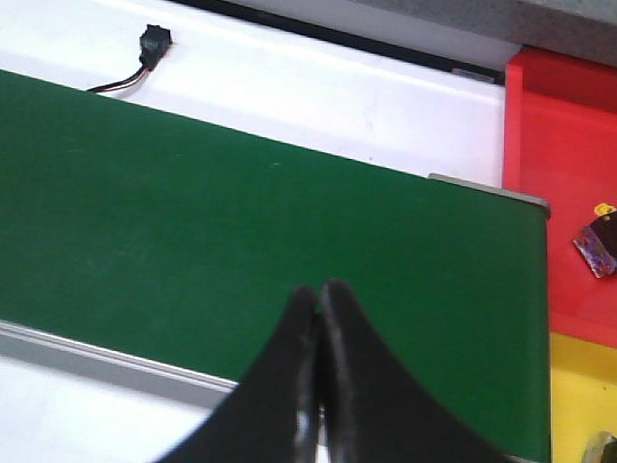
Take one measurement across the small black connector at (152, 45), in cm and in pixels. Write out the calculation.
Actual span ~ 2.2 cm
Edges: (141, 38), (164, 54)
Apparent span = sqrt((164 - 141)**2 + (54 - 38)**2) = 28 px
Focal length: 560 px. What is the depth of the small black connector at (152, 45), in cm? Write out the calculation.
Distance from the camera = focal length * actual span / apparent span = 560 * 2.2 / 28 = 44.0 cm
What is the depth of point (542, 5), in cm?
42.5
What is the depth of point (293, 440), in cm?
6.3
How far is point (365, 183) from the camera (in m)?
0.342
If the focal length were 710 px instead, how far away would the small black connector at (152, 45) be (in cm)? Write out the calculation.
Distance from the camera = focal length * actual span / apparent span = 710 * 2.2 / 28 = 55.8 cm
